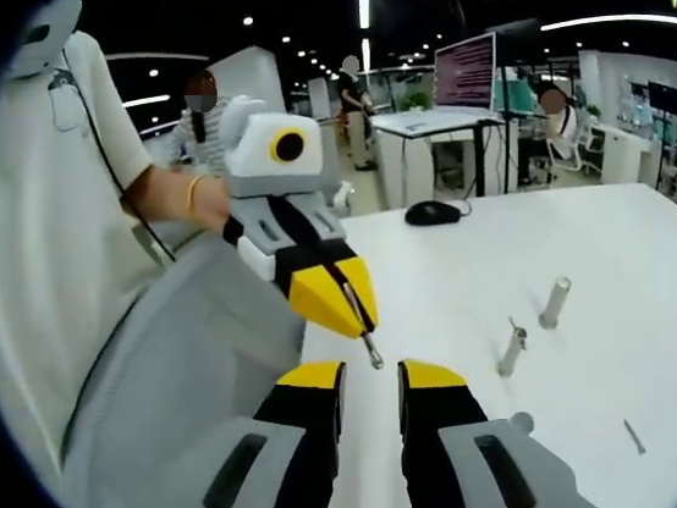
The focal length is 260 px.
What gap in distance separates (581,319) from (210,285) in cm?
44.0

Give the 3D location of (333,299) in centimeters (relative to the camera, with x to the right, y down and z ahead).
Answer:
(-0.3, 2.4, 13.6)

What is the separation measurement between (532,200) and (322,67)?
17.783ft

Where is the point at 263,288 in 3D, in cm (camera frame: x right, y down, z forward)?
(-9.6, 4.4, 31.9)

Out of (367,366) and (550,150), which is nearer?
(367,366)

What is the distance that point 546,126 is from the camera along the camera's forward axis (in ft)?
4.60

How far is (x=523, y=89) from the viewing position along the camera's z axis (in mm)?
1144

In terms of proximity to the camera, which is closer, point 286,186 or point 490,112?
point 286,186

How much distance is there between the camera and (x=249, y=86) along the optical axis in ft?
10.97

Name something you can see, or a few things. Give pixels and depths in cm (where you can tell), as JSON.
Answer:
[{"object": "computer mouse", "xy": [429, 210], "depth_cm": 46.6}, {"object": "thin cotter pin", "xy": [365, 336]}]

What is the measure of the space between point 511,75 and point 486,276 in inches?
72.33

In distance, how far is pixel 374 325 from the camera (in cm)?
13.8

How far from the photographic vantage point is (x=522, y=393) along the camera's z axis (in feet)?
0.57

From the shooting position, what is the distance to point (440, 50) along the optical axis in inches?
24.85

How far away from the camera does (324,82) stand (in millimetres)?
4499

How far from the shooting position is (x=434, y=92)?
74.1cm

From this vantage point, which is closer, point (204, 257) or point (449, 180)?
point (204, 257)

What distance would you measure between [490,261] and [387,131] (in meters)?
0.49
